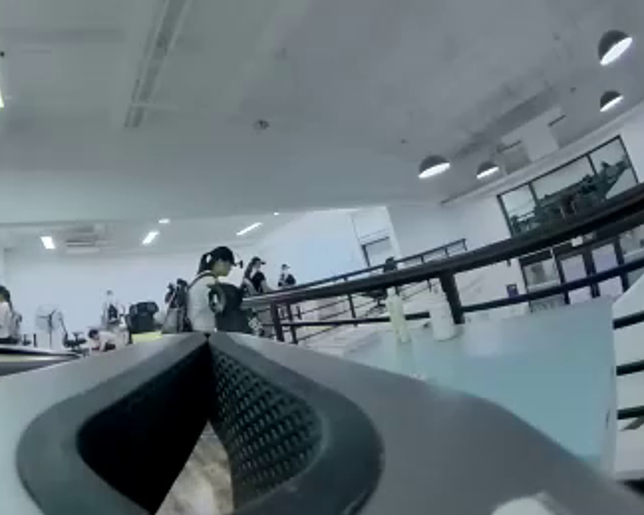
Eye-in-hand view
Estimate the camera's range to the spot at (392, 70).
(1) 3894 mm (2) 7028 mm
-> (1) 3894 mm
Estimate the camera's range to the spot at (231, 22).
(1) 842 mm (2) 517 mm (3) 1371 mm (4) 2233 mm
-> (4) 2233 mm
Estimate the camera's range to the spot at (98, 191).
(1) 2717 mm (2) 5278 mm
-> (1) 2717 mm
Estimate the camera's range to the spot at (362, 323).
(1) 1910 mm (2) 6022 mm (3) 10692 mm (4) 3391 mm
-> (1) 1910 mm
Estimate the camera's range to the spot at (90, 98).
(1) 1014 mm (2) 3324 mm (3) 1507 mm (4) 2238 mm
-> (4) 2238 mm
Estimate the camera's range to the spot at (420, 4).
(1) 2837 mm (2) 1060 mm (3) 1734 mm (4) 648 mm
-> (1) 2837 mm
